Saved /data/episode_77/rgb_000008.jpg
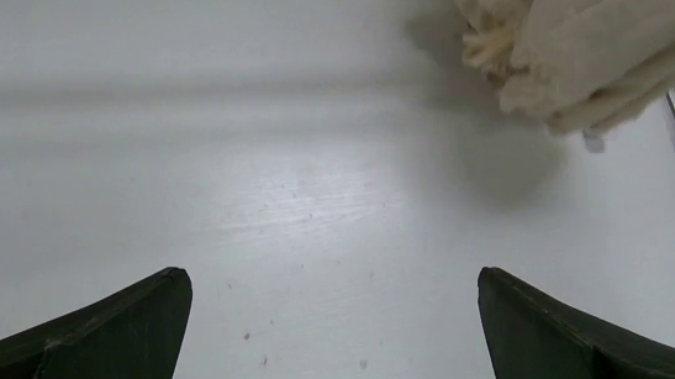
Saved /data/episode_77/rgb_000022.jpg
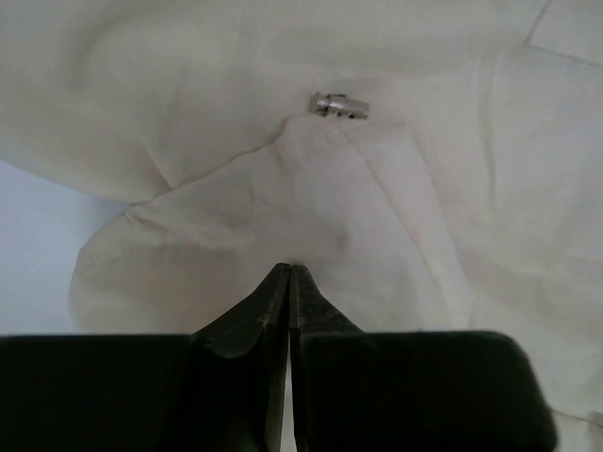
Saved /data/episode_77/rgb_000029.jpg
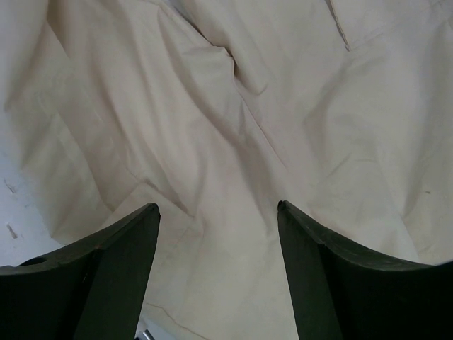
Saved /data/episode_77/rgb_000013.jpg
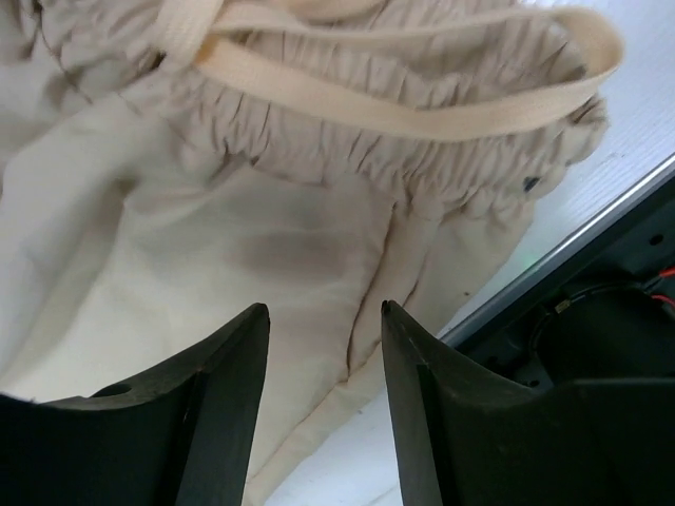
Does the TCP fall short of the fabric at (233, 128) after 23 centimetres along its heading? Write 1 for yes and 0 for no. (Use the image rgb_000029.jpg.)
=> 0
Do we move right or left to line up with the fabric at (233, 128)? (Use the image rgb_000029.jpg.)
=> right
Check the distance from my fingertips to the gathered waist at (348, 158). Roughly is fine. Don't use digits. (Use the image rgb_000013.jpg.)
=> seven centimetres
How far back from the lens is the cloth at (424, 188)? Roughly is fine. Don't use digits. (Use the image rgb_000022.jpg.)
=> sixteen centimetres
